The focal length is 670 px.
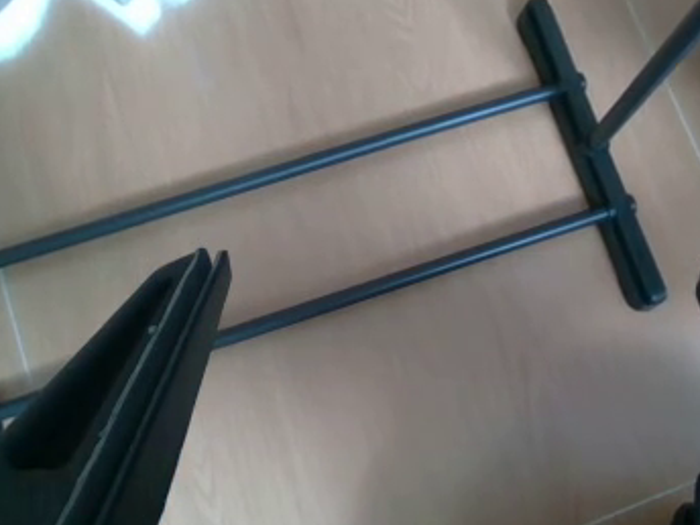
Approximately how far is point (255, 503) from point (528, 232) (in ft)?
1.43

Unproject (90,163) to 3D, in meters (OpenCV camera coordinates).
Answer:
(-0.303, -0.115, 0.822)

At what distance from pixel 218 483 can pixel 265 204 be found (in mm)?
321

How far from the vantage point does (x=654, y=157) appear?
804 millimetres

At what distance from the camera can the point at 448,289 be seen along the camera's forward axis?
77.4 centimetres

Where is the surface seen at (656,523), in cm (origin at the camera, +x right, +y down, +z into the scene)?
(34.4, 29.4, 70.5)

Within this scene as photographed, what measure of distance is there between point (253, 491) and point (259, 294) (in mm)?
220

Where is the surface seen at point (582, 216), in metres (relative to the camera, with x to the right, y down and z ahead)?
(0.275, -0.054, 0.769)

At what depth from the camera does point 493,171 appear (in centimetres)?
80.6

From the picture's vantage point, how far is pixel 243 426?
74.7 cm

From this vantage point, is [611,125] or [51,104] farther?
[51,104]

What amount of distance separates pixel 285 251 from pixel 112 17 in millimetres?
369

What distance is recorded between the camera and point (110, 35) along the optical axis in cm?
86.1

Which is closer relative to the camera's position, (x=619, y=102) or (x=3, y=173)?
(x=619, y=102)

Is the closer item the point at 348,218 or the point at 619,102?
the point at 619,102

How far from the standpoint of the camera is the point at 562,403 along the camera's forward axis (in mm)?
740

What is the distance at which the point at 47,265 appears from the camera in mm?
796

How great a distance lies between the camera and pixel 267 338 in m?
0.77

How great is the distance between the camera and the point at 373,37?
85.3cm

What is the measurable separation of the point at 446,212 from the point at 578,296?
7.30 inches

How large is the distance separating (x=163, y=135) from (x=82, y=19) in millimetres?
186
